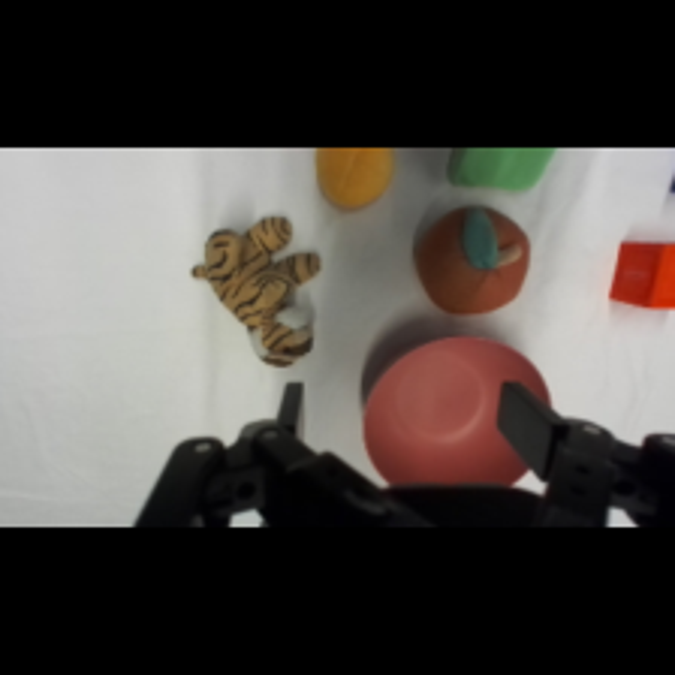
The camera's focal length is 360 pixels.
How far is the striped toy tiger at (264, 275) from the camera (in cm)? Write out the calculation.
True size ≈ 11.6 cm
Edges: (227, 229), (312, 334)
Apparent size = √((312 − 227)² + (334 − 229)²) = 135 px
Distance = focal length × true size / apparent size = 360 × 11.6 / 135 = 30.9 cm
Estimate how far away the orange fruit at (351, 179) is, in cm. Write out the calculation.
True size ≈ 6.0 cm
Edges: (317, 179), (390, 179)
Apparent size = 390 − 317 = 73 px
Distance = focal length × true size / apparent size = 360 × 6.0 / 73 = 29.6 cm
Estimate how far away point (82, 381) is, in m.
0.405
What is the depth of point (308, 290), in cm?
37.3
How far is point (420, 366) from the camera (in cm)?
38.9
